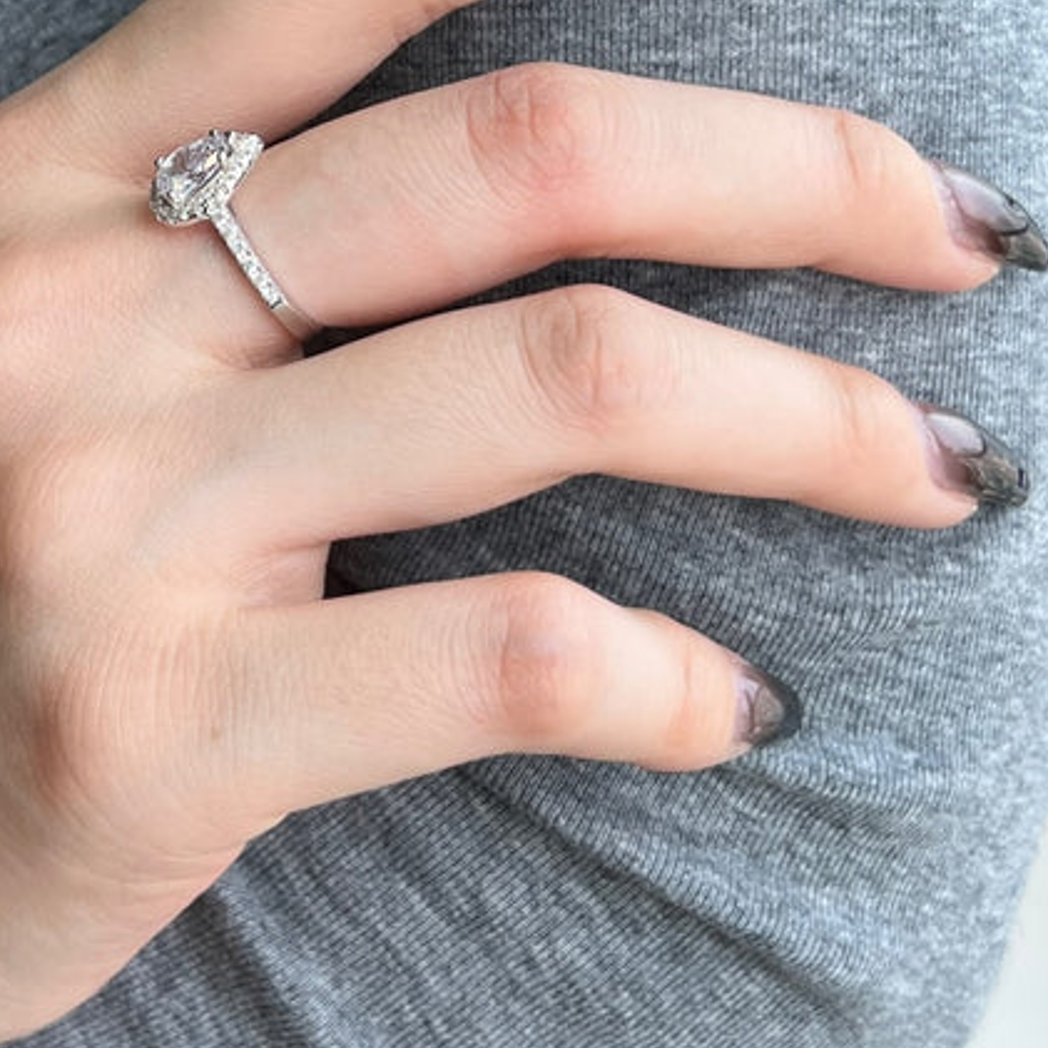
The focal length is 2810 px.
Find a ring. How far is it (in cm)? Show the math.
Location: (210, 205)
Opposite edges: (182, 145), (302, 339)
Span in the image = sqrt((302 - 182)^2 + (339 - 145)^2) = 228 px
Actual span ≈ 1.9 cm
Depth = focal length * actual span / span in the image = 2810 * 1.9 / 228 = 23.4 cm
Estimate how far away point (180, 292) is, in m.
0.235
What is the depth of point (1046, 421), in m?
0.235
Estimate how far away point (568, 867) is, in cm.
24.0
